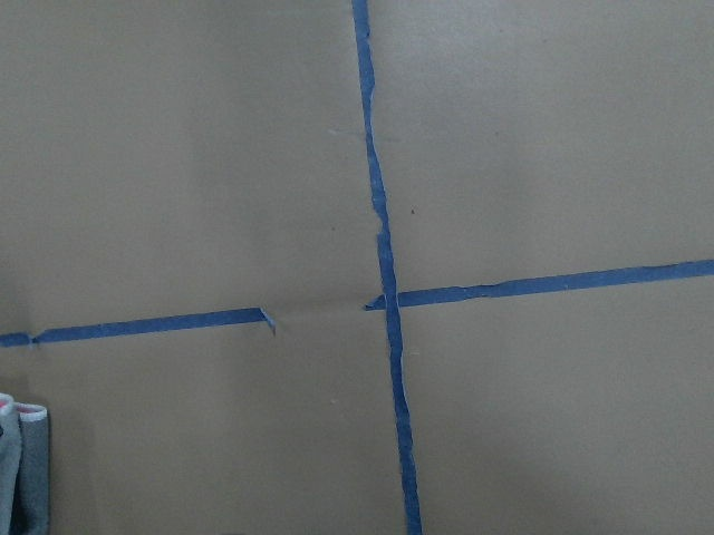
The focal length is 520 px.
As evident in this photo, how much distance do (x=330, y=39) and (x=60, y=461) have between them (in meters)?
0.364

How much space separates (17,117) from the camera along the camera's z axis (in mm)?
386

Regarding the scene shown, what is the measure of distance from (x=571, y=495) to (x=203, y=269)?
0.290 m

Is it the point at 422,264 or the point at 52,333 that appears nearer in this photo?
the point at 422,264

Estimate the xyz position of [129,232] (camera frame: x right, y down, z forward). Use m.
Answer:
(-0.166, -0.024, 0.374)

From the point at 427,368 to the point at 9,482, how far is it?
311 mm

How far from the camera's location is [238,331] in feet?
1.192

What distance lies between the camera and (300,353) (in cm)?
35.7

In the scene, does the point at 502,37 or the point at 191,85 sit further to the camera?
the point at 191,85

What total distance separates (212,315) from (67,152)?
0.538 ft

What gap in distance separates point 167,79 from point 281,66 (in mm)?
84

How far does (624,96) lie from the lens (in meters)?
0.328

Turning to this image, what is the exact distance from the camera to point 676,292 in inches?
12.78

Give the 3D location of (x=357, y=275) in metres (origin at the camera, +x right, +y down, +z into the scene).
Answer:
(-0.001, 0.007, 0.352)

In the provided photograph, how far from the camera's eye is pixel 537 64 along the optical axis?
335 mm

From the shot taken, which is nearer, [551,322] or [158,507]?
[551,322]

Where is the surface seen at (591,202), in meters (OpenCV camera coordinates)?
(0.150, -0.041, 0.331)

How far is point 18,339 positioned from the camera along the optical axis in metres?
0.387

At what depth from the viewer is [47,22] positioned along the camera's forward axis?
382 millimetres

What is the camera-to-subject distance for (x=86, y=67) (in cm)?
37.8

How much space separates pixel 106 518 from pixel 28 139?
0.287 meters
